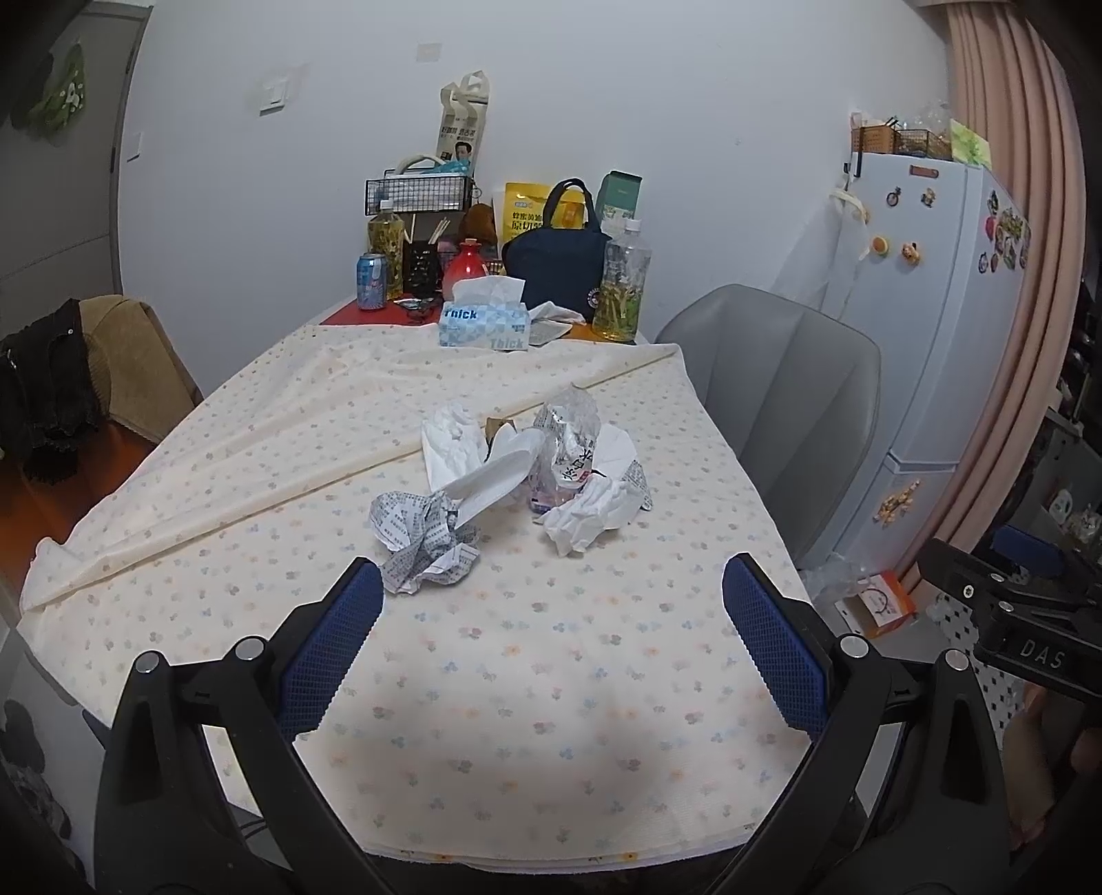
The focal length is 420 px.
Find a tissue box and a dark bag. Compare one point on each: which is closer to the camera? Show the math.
Tissue box: pixel (499, 328), depth ≈ 61.5 cm
Dark bag: pixel (560, 265), depth ≈ 78.6 cm
Compare the depths: 61.5 < 78.6
Closer to the camera: tissue box
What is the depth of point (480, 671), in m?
0.22
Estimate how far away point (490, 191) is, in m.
0.99
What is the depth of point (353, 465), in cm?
35.1
